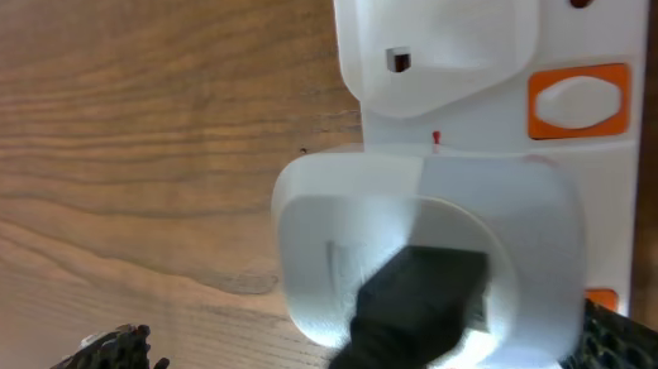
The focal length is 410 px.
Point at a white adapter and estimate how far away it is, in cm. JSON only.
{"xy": [494, 54], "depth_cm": 9.3}
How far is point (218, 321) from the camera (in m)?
0.20
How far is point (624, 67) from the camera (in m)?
0.09
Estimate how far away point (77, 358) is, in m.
0.08
